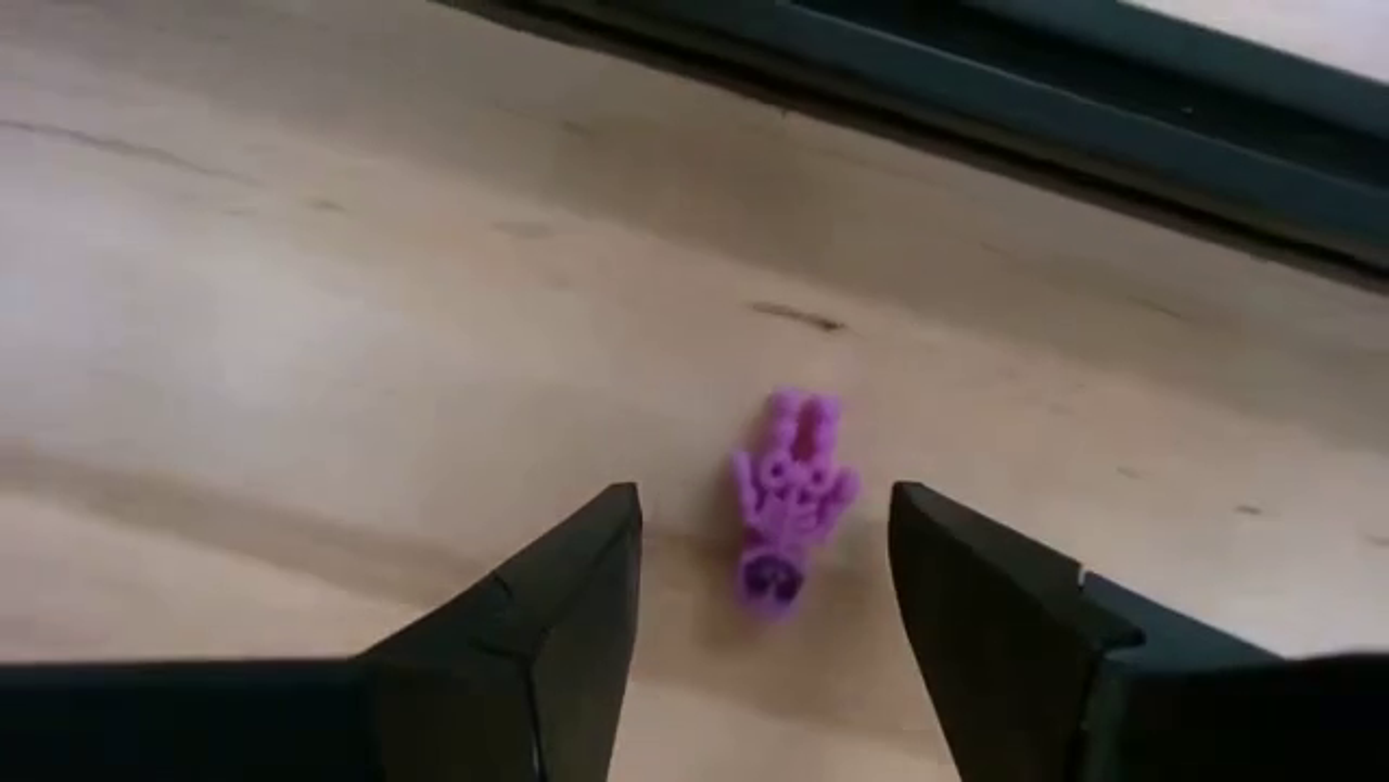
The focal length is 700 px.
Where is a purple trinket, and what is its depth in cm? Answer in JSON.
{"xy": [782, 502], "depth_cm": 11.3}
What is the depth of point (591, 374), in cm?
11.2
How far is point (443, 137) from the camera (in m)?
0.109
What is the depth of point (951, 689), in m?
0.084
